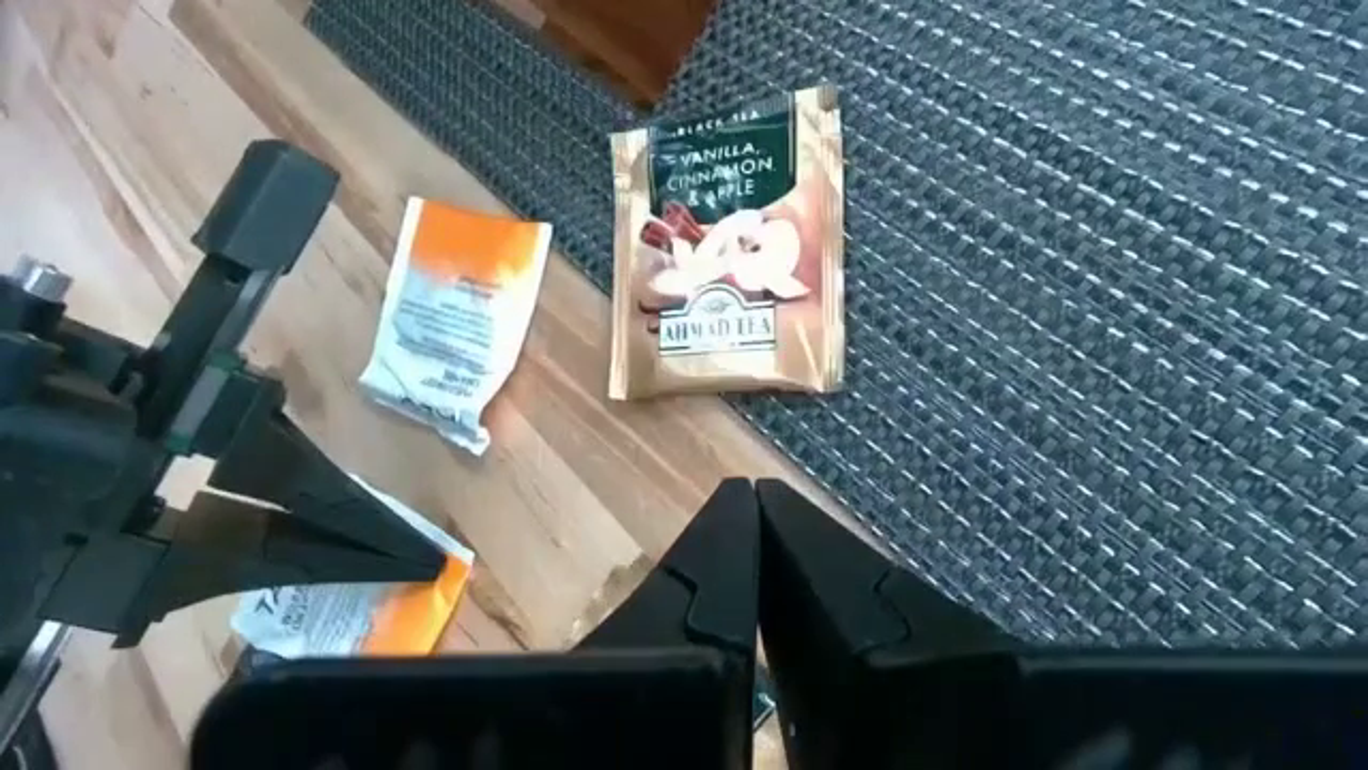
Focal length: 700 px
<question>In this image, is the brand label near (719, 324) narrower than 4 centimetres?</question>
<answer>Yep.</answer>
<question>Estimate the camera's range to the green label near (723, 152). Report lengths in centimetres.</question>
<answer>Estimated at 18 centimetres.</answer>
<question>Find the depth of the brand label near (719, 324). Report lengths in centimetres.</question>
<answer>That's 18 centimetres.</answer>
